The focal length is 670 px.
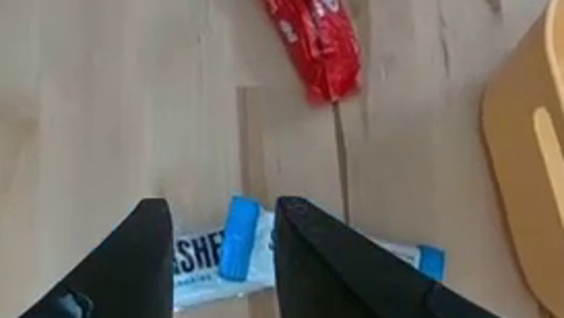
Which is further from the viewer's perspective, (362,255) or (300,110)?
(300,110)

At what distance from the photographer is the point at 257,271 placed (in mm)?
269

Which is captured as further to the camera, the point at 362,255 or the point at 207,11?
the point at 207,11

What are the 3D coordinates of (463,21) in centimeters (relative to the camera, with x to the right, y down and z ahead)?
(8.4, -6.5, 33.3)

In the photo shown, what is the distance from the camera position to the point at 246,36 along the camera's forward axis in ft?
1.02

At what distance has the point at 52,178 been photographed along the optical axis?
0.28m

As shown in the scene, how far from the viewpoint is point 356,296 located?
0.265 feet

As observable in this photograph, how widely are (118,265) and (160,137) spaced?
0.710 ft

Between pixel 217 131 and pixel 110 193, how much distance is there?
0.05 m

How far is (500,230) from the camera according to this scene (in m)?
0.31

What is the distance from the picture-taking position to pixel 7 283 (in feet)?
0.87

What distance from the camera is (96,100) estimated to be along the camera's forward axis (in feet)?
0.95

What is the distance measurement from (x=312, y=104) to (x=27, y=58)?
130 mm

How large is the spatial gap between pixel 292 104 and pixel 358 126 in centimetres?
3.1

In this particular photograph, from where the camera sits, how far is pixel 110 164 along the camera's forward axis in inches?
11.23

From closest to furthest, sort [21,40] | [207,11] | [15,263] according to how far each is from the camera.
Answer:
[15,263], [21,40], [207,11]

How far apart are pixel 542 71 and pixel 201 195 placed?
139 millimetres

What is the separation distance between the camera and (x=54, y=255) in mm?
272

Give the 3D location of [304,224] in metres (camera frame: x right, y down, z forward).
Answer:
(0.003, 0.009, 0.102)

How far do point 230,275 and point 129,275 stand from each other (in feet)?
0.64

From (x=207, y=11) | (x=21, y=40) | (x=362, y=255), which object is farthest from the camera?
(x=207, y=11)

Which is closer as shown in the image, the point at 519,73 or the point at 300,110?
the point at 519,73

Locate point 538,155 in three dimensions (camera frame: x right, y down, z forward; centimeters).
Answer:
(9.2, -0.2, 26.5)
